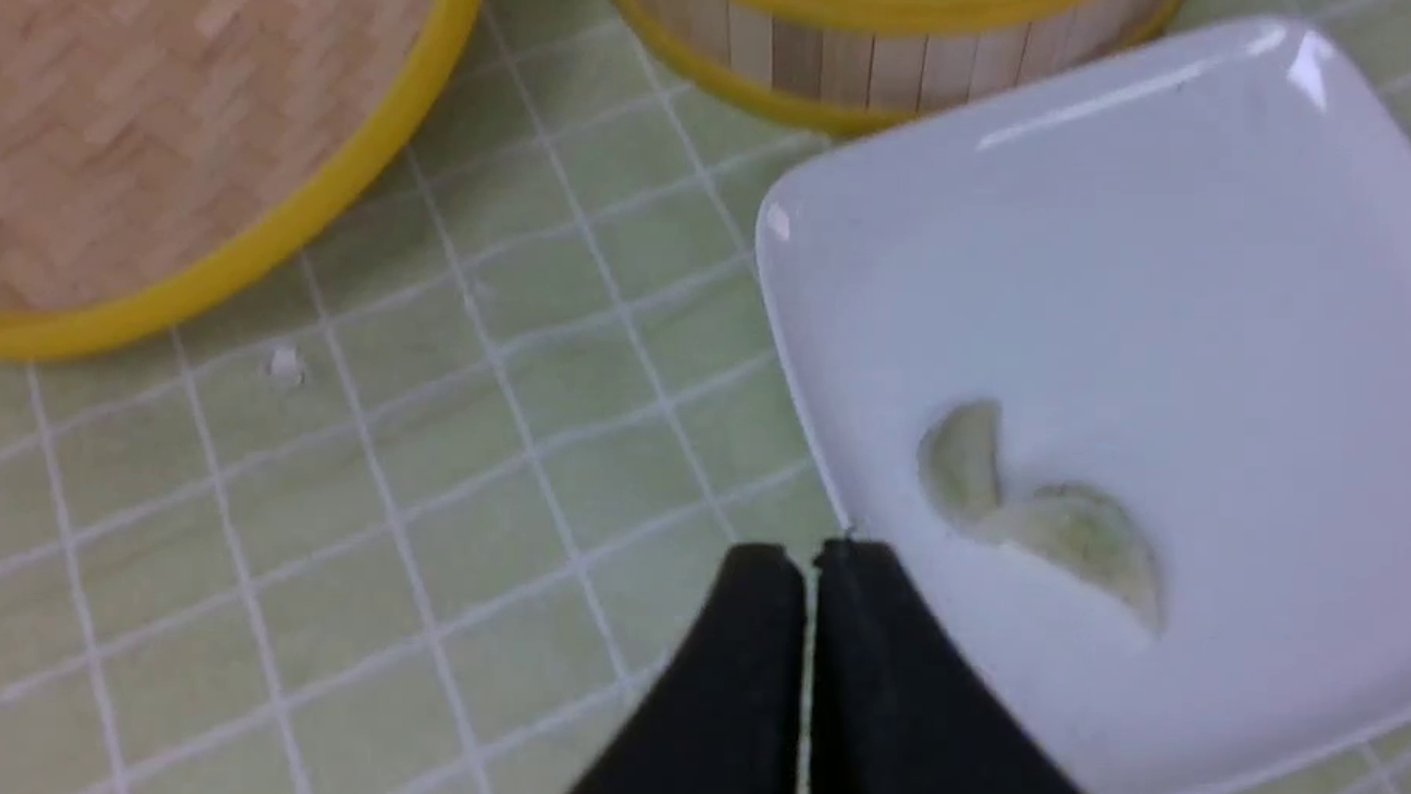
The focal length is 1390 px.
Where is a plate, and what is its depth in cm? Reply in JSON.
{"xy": [1154, 253], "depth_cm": 49.4}
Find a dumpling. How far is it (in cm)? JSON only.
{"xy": [955, 449], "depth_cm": 45.7}
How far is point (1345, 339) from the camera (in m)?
0.477
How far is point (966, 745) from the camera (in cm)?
8.3
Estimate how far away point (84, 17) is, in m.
0.540
